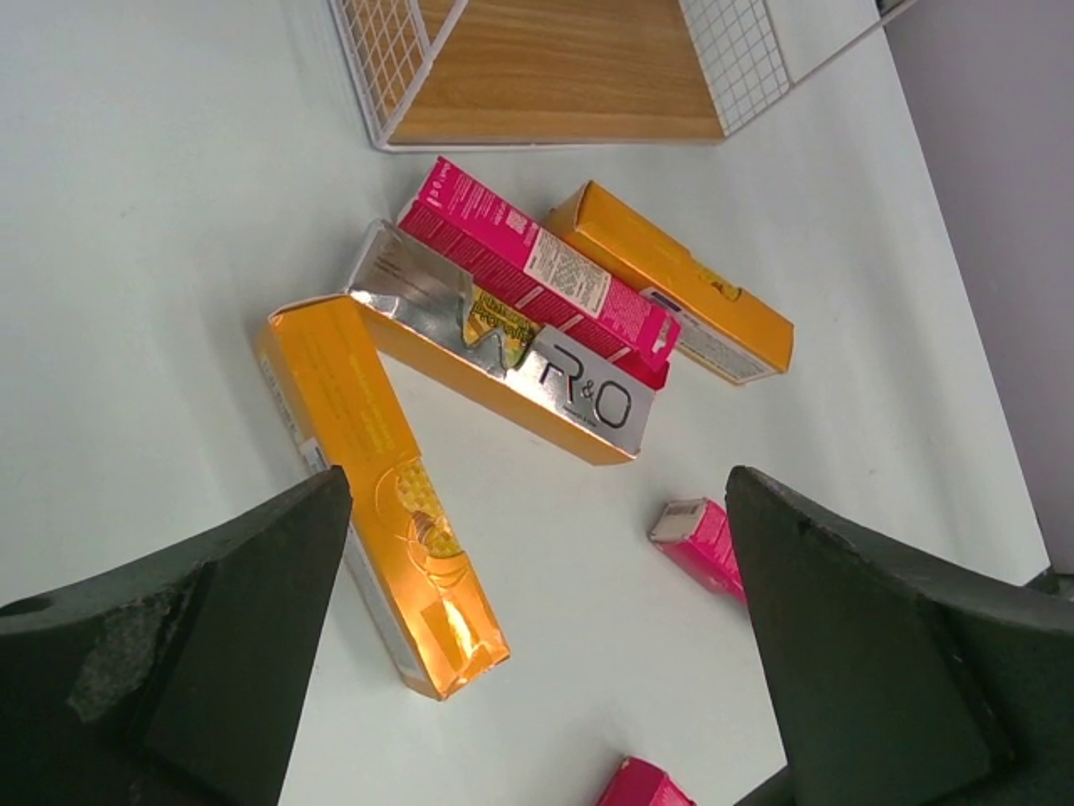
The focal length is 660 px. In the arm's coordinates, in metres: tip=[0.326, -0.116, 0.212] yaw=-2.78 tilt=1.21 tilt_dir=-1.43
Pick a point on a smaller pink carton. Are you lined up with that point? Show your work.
Smaller pink carton: pixel (692, 533)
Spot straight below the gripper: (331, 541)
Offset right in the picture ~ 0.204 m
Offset up in the picture ~ 0.009 m
Picture right, in the arm's axes = (cos(yaw), sin(yaw)) = (cos(-2.78), sin(-2.78)) = (-0.935, -0.354)
Picture up, in the arm's axes = (-sin(yaw), cos(yaw)) = (0.354, -0.935)
Move = offset right * picture right + offset up * picture up = 0.204 * (-0.935, -0.354) + 0.009 * (0.354, -0.935) = (-0.188, -0.081) m
Target = tip + move = (0.326, -0.116) + (-0.188, -0.081) = (0.138, -0.197) m
Distance to move = sqrt((-0.188)**2 + (-0.081)**2) = 0.205 m
Lined up (within 0.02 m)? 0.205 >= 0.02, so no
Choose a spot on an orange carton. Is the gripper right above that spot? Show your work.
Orange carton: pixel (411, 570)
Spot straight below the gripper: (331, 541)
Offset right in the picture ~ 0.025 m
Offset up in the picture ~ -0.015 m
Picture right, in the arm's axes = (cos(yaw), sin(yaw)) = (cos(-2.78), sin(-2.78)) = (-0.935, -0.354)
Picture up, in the arm's axes = (-sin(yaw), cos(yaw)) = (0.354, -0.935)
Move = offset right * picture right + offset up * picture up = 0.025 * (-0.935, -0.354) + (-0.015) * (0.354, -0.935) = (-0.029, 0.005) m
Target = tip + move = (0.326, -0.116) + (-0.029, 0.005) = (0.297, -0.111) m
Distance to move = sqrt((-0.029)**2 + 0.005**2) = 0.029 m
Lined up (within 0.02 m)? 0.029 >= 0.02, so no
